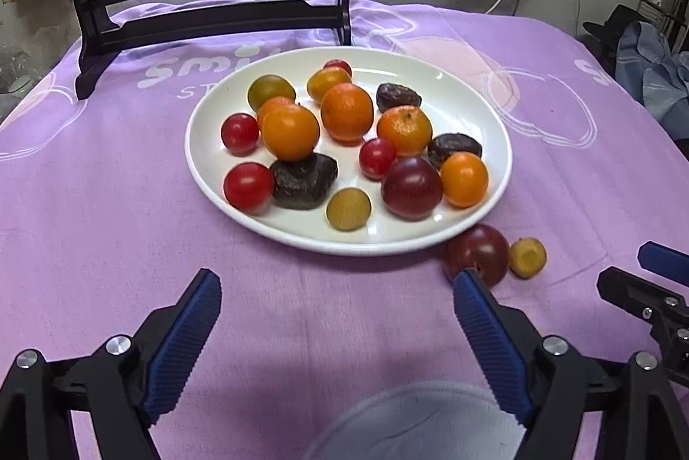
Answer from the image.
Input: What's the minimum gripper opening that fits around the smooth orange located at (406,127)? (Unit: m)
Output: 0.04 m
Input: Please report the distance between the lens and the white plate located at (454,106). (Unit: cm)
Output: 32 cm
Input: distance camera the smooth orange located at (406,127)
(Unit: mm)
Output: 258 mm
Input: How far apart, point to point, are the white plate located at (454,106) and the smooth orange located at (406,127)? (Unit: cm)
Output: 9 cm
